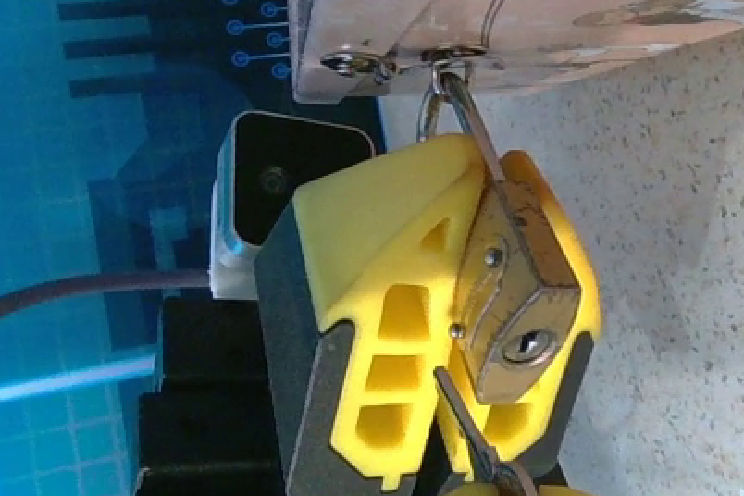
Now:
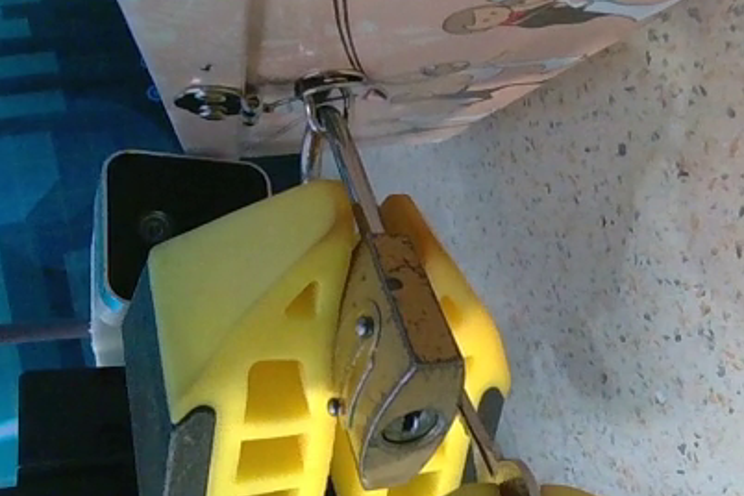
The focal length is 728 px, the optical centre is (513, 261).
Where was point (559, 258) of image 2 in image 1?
[669, 244]
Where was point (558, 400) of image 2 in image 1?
[652, 383]
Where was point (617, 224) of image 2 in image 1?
[738, 214]
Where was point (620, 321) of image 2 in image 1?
[733, 310]
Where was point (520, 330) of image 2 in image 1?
[616, 312]
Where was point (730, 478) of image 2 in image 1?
out of view
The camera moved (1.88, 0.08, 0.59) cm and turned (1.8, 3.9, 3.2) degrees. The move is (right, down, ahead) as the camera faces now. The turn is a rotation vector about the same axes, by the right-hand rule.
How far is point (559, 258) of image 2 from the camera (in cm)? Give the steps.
In image 1: (669, 244)
Lens distortion: small
With the camera's turn undone = (669, 244) rotated by (-1.8, -3.9, -3.2) degrees = (617, 260)
Shift in x = 617 - 559 = 58 px
Pixels from centre = 617 - 513 = 104 px
Depth = (focal length * move right - pixels from centre * move ahead) / shift = (728 * 1.88 - 104 * 0.59) / 58 = (1368.64 - 61.36) / 58 = 1307.28 / 58 = 22.5 cm
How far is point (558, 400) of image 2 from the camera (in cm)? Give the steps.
In image 1: (652, 383)
Lens distortion: small
With the camera's turn undone = (652, 383) rotated by (-1.8, -3.9, -3.2) degrees = (609, 399)
Shift in x = 609 - 558 = 51 px
Pixels from centre = 609 - 513 = 96 px
Depth = (focal length * move right - pixels from centre * move ahead) / shift = (728 * 1.88 - 96 * 0.59) / 51 = (1368.64 - 56.64) / 51 = 1312 / 51 = 25.7 cm
